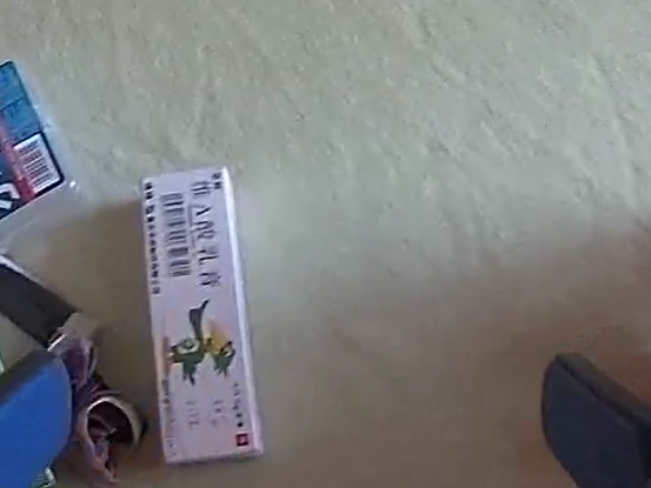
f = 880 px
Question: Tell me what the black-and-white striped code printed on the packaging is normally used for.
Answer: It is a barcode, which is scanned to identify a product.

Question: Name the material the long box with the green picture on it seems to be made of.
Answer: Thin cardboard

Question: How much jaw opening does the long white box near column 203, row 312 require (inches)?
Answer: 1.6 inches

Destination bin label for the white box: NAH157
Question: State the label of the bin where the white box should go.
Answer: The white box should go in the bin labelled NAH157.

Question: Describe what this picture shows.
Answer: A long white box with printed characters and a green design lies on a pale surface, with part of a blue package and a tangled strap-like item to its left and blue gripper fingers at the lower edges.

